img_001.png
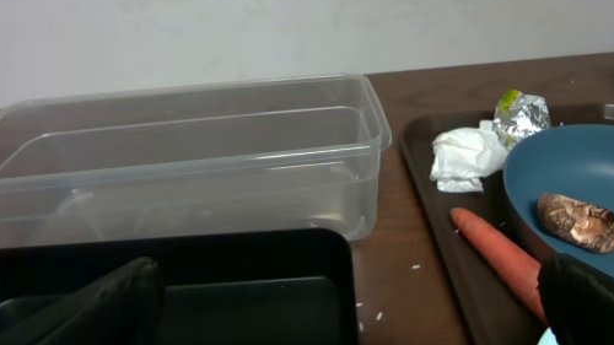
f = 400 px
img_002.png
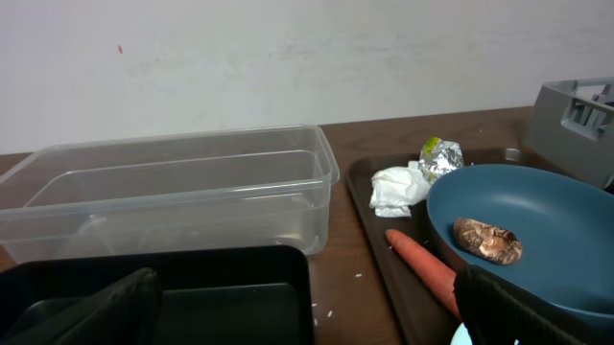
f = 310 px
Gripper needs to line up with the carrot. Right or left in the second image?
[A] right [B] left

[A]

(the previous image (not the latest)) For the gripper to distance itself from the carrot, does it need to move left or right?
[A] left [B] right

[A]

